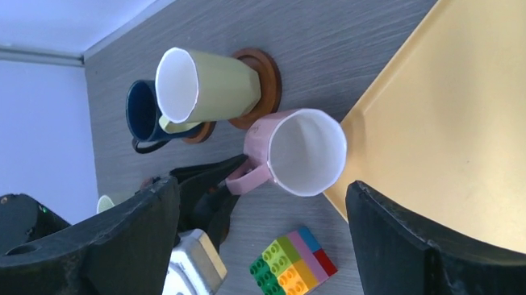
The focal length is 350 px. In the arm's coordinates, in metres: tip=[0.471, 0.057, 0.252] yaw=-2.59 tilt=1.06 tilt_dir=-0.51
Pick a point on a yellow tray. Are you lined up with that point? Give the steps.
Yellow tray: pixel (478, 126)
Spot straight below the gripper: (429, 160)
Offset right in the picture ≈ 0.040 m
Offset up in the picture ≈ 0.031 m
Picture right, in the arm's axes = (cos(yaw), sin(yaw)) = (cos(-2.59), sin(-2.59)) = (-0.852, -0.524)
Picture up, in the arm's axes = (-sin(yaw), cos(yaw)) = (0.524, -0.852)
Move = offset right · picture right + offset up · picture up = 0.040 · (-0.852, -0.524) + 0.031 · (0.524, -0.852) = (-0.018, -0.047) m
Goal = tip + move = (0.471, 0.057) + (-0.018, -0.047) = (0.453, 0.010) m
Length of the move = √((-0.018)² + (-0.047)²) = 0.050 m
Lined up (within 0.02 m)? 0.050 ≥ 0.02, so no
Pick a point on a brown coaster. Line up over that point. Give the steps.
Brown coaster: pixel (255, 58)
Spot straight below the gripper: (429, 160)
Offset right in the picture ≈ -0.212 m
Offset up in the picture ≈ 0.126 m
Picture right, in the arm's axes = (cos(yaw), sin(yaw)) = (cos(-2.59), sin(-2.59)) = (-0.852, -0.524)
Picture up, in the arm's axes = (-sin(yaw), cos(yaw)) = (0.524, -0.852)
Move = offset right · picture right + offset up · picture up = -0.212 · (-0.852, -0.524) + 0.126 · (0.524, -0.852) = (0.247, 0.004) m
Goal = tip + move = (0.471, 0.057) + (0.247, 0.004) = (0.718, 0.061) m
Length of the move = √(0.247² + 0.004²) = 0.247 m
Lined up to begin with (within 0.02 m)? 0.247 ≥ 0.02, so no
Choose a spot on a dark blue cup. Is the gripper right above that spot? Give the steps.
Dark blue cup: pixel (144, 114)
Spot straight below the gripper: (429, 160)
Offset right in the picture ≈ -0.390 m
Offset up in the picture ≈ 0.060 m
Picture right, in the arm's axes = (cos(yaw), sin(yaw)) = (cos(-2.59), sin(-2.59)) = (-0.852, -0.524)
Picture up, in the arm's axes = (-sin(yaw), cos(yaw)) = (0.524, -0.852)
Move = offset right · picture right + offset up · picture up = -0.390 · (-0.852, -0.524) + 0.060 · (0.524, -0.852) = (0.364, 0.153) m
Goal = tip + move = (0.471, 0.057) + (0.364, 0.153) = (0.835, 0.210) m
Length of the move = √(0.364² + 0.153²) = 0.395 m
Lined up (within 0.02 m)? 0.395 ≥ 0.02, so no
